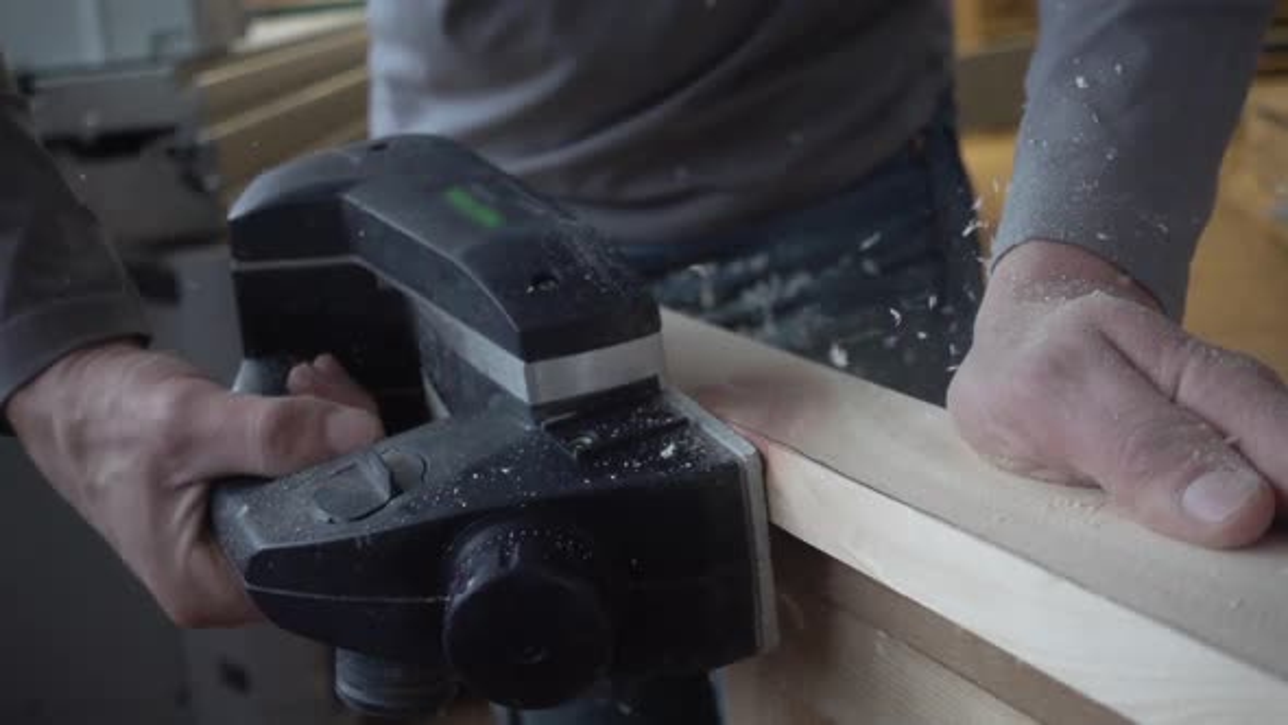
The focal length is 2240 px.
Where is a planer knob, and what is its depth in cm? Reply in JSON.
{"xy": [527, 612], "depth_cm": 69.9}
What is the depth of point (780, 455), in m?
0.738
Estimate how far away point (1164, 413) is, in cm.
66.4
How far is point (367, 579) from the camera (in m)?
0.721
